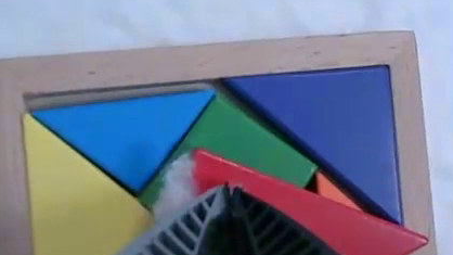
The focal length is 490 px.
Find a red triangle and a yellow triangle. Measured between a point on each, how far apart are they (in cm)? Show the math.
Red triangle: at (344, 228), depth: about 13.0 cm
Yellow triangle: at (83, 217), depth: about 12.5 cm
Gap across the image: about 6.7 cm
Depth gap = 13.0 - 12.5 = 0.5 cm
Straight-line distance = sqrt(gap across the image^2 + depth gap^2) = sqrt(6.7^2 + 0.5^2) = 6.7 cm
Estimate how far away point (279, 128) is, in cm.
13.5
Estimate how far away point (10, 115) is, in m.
0.128
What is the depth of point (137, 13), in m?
0.136
